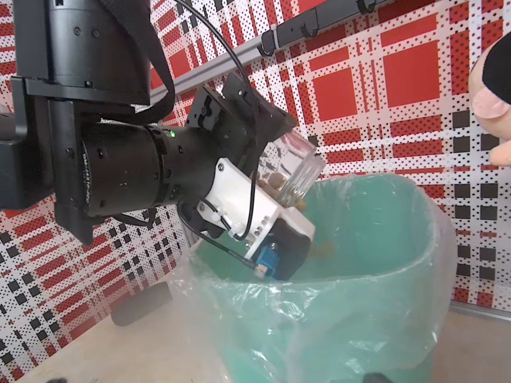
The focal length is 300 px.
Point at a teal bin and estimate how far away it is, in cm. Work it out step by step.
Pixel: (297, 337)
Endpoints: (174, 295), (433, 346)
Apparent size = √((433 - 174)² + (346 - 295)²) = 264 px
True size ≈ 18.8 cm
Depth = focal length × true size / apparent size = 300 × 18.8 / 264 = 21.4 cm
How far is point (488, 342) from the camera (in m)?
0.42
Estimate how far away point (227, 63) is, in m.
0.60
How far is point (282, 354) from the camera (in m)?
0.22
